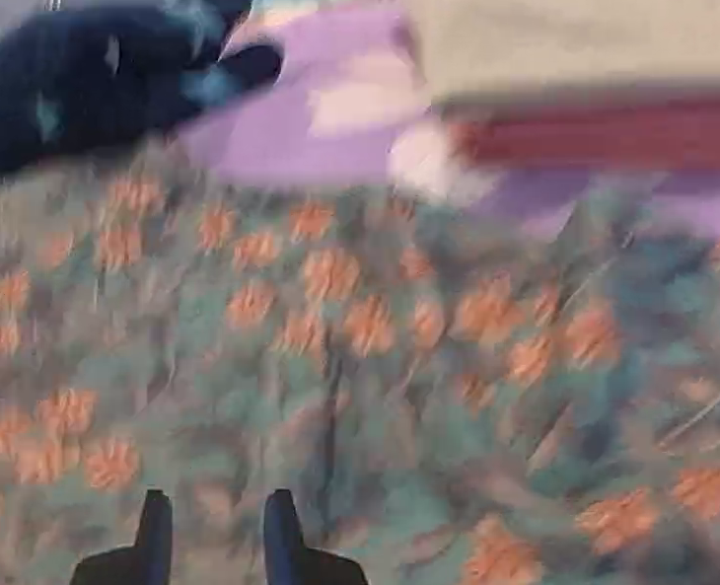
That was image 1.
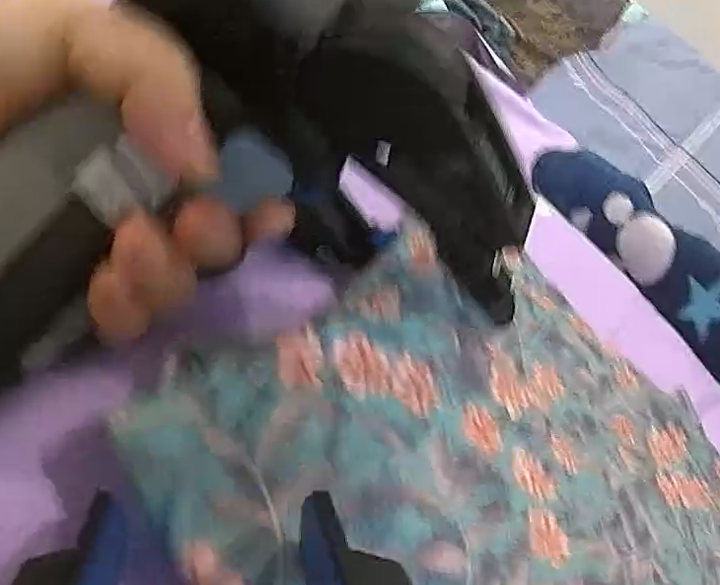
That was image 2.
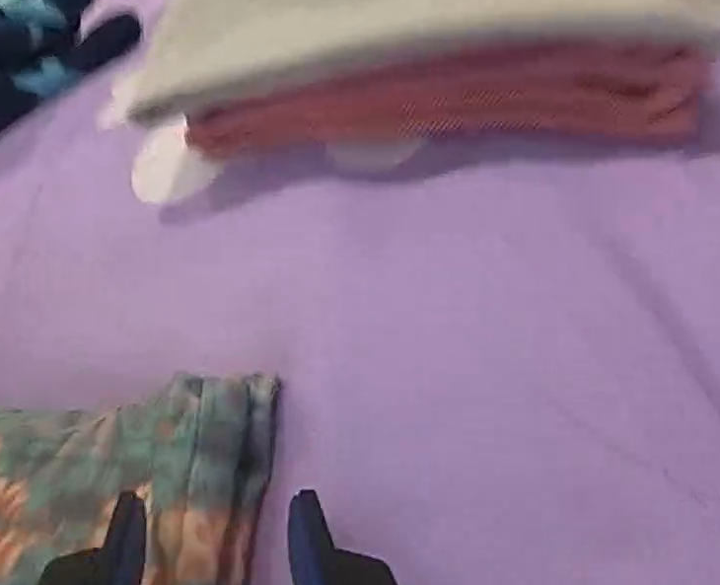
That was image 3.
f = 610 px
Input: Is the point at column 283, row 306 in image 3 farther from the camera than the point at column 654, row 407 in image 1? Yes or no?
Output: Yes.
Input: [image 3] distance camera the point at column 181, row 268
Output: Around 192 millimetres.
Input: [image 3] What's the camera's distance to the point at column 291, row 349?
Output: Around 161 millimetres.
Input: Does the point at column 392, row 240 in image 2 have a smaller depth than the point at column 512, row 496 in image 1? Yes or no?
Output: No.
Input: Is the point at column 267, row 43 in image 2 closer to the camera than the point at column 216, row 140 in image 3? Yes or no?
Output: Yes.
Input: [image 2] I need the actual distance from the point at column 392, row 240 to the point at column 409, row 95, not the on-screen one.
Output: Around 97 millimetres.
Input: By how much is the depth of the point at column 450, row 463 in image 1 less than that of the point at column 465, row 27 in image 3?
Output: 36 millimetres.
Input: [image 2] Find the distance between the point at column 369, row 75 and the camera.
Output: Around 138 millimetres.
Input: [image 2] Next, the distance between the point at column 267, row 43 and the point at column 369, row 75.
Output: Around 25 millimetres.
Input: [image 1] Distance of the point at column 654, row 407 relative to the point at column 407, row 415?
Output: Around 67 millimetres.
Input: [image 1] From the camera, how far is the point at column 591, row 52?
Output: Around 221 millimetres.
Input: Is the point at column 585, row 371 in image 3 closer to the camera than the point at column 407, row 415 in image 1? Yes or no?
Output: Yes.
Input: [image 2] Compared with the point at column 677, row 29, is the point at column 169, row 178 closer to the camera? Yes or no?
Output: Yes.
